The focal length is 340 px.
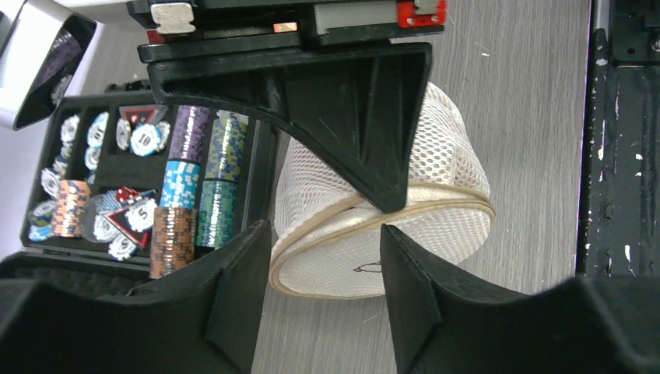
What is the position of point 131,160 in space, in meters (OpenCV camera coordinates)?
(-0.242, -0.034, 0.407)

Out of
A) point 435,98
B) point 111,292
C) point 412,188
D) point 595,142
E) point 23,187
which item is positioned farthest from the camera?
point 23,187

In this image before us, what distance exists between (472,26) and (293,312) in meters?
0.377

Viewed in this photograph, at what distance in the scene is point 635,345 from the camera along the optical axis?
0.101ft

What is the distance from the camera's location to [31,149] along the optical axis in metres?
0.518

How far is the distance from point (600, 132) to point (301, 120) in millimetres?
330

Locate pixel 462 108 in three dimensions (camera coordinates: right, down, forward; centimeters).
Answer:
(14.4, -8.7, 36.2)

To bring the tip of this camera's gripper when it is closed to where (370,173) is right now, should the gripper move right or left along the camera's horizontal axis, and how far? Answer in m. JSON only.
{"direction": "right", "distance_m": 0.021}

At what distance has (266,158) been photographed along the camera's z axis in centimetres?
38.6

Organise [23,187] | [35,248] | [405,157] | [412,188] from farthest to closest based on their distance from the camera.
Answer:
1. [23,187]
2. [35,248]
3. [412,188]
4. [405,157]

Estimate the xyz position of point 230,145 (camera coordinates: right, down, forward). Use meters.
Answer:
(-0.105, -0.047, 0.358)

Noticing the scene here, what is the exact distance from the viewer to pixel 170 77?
9.6 cm

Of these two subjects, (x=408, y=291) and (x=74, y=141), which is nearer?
(x=408, y=291)

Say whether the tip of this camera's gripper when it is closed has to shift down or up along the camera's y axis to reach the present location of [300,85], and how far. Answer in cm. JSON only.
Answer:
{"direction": "up", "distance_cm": 5.6}

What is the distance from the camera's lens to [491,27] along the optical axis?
0.374 m

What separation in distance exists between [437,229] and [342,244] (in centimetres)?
5.8

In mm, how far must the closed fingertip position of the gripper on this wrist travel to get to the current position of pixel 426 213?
64

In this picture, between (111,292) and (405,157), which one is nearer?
(405,157)

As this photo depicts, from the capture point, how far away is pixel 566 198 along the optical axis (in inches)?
12.38

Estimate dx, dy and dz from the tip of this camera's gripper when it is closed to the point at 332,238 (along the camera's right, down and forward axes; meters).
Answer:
(0.004, 0.008, 0.028)

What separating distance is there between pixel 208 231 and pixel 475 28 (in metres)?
0.368

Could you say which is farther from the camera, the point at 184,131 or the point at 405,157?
the point at 184,131

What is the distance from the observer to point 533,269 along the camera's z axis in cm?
30.9

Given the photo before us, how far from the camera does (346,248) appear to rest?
196 mm

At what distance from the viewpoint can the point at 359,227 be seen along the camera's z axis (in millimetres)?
173

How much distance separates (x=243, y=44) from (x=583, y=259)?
1.116 ft

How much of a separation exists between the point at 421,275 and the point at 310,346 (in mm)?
304
